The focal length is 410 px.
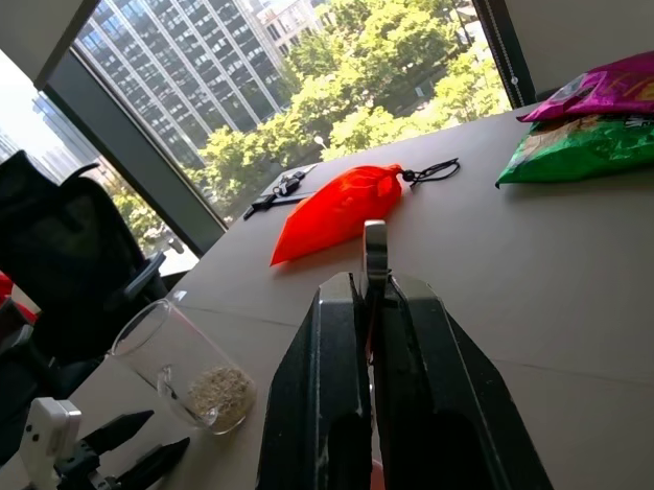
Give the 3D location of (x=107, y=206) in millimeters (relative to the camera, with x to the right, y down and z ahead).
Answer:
(-527, -92, 991)

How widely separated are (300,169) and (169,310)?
1.955 feet

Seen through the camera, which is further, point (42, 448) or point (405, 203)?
point (405, 203)

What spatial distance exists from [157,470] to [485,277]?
0.34 m

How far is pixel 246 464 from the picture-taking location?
340mm

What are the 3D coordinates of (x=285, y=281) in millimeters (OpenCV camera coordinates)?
(-52, 48, 529)

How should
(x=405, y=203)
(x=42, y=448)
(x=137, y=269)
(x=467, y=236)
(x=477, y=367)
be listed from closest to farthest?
(x=477, y=367) → (x=42, y=448) → (x=467, y=236) → (x=405, y=203) → (x=137, y=269)

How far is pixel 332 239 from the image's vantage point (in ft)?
1.75

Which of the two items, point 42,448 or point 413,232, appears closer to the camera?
point 42,448

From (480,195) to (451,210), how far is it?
0.03 m

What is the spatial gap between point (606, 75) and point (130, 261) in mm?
1003

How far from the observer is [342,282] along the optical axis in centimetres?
8.7

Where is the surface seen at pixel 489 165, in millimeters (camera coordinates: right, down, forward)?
(190, -92, 485)

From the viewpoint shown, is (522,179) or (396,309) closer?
(396,309)

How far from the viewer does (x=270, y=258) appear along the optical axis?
609mm

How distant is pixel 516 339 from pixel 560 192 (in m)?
0.17

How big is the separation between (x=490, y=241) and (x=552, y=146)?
109mm

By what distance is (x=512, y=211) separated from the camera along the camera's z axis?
1.317 feet

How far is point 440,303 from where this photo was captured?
0.08 meters

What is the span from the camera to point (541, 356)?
0.27m

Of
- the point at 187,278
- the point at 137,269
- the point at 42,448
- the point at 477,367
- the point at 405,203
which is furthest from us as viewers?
the point at 137,269

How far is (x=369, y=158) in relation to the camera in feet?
2.41

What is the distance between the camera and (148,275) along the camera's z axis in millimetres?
961
